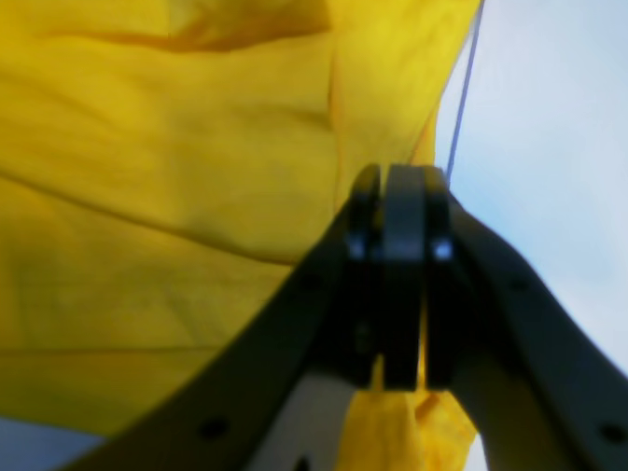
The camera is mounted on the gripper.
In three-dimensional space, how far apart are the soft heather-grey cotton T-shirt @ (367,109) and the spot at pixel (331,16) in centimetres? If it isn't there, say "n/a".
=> n/a
How far into the scene is the spot at pixel (602,249), counting from the camera in centimetres?
=> Approx. 16.4 cm.
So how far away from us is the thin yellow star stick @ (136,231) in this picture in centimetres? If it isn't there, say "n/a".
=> n/a
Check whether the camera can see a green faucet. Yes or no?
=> No.
Give the pixel coordinates of the t-shirt. If it isn't there, say "n/a".
=> (46,146)
